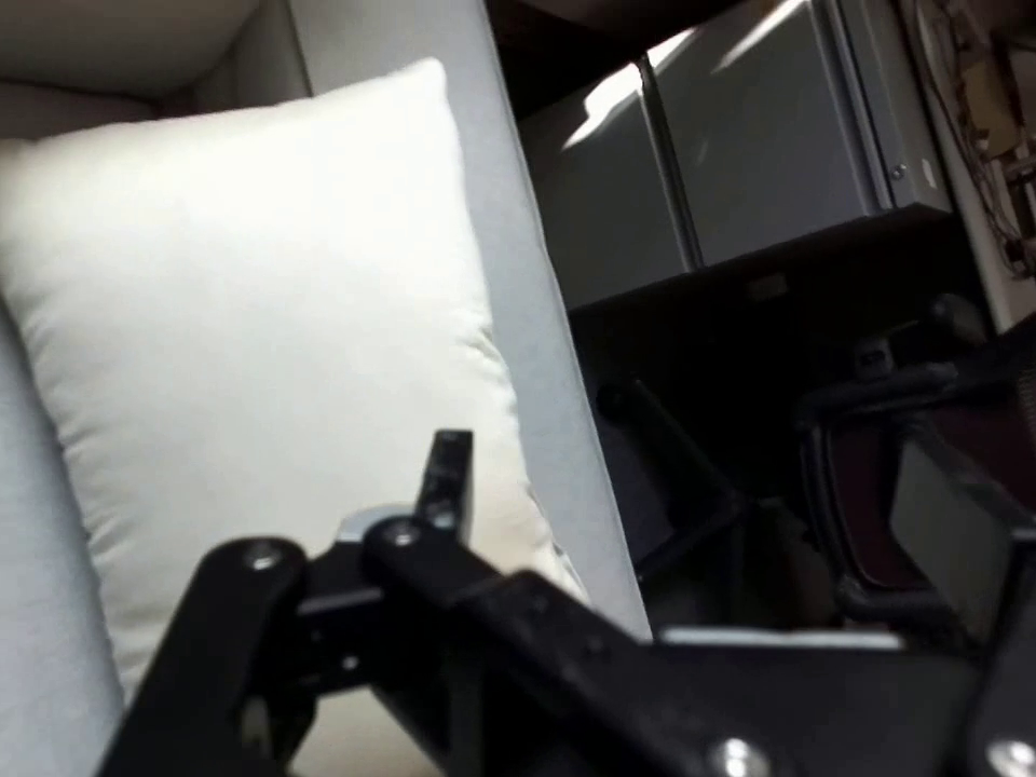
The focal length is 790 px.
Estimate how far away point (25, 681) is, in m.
0.417
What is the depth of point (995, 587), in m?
0.127
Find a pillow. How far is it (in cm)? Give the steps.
Position in the image: (232, 251)
Edge pixels: (53, 420), (488, 308)
Apparent size = √((488 - 53)² + (420 - 308)²) = 449 px
True size ≈ 22.5 cm
Depth = focal length × true size / apparent size = 790 × 22.5 / 449 = 39.6 cm
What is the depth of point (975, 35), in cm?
182.7
